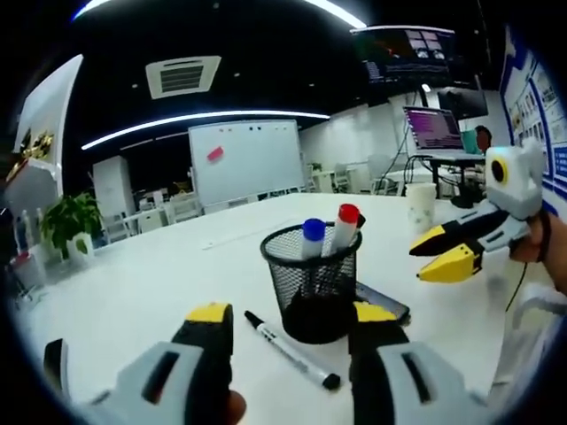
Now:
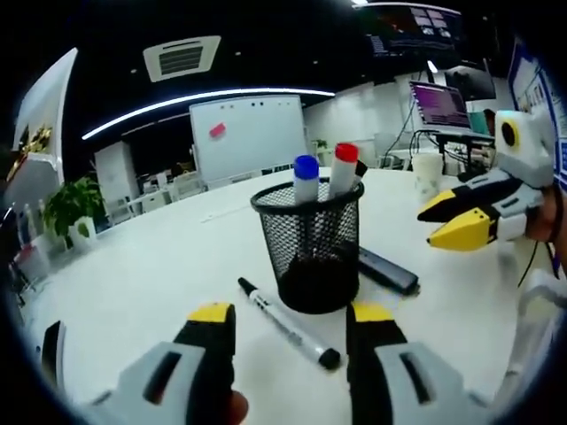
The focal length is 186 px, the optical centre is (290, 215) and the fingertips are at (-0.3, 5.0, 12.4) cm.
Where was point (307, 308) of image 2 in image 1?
[311, 339]
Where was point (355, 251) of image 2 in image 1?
[353, 286]
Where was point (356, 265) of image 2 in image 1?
[354, 298]
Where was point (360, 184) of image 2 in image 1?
[358, 234]
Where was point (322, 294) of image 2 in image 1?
[324, 325]
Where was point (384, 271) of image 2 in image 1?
[378, 303]
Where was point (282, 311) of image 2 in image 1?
[288, 343]
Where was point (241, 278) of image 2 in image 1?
[247, 311]
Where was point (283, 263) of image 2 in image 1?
[289, 301]
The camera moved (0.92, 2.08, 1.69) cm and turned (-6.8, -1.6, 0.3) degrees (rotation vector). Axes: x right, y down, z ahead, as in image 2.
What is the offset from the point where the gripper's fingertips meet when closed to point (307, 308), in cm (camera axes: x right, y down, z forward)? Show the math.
Same point in image 1: (311, 339)
Lens distortion: too large to triangulate
Depth ≈ 14.1 cm
Right of the camera ≈ 1.5 cm
Down from the camera ≈ 7.8 cm
From the fingertips = (right, down, depth) - fingertips = (1.5, 7.8, 14.1) - (-0.3, 5.0, 12.4) = (1.8, 2.8, 1.7) cm
If I closed now, would that point be between the fingertips? no
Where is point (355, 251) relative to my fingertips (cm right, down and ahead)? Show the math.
Same point in image 1: (353, 286)
Lens distortion: too large to triangulate
Depth ≈ 13.7 cm
Right of the camera ≈ 5.1 cm
Down from the camera ≈ 2.8 cm
From the fingertips = (right, down, depth) - fingertips = (5.1, 2.8, 13.7) - (-0.3, 5.0, 12.4) = (5.4, -2.2, 1.3) cm
If I closed now, would that point be between the fingertips? no
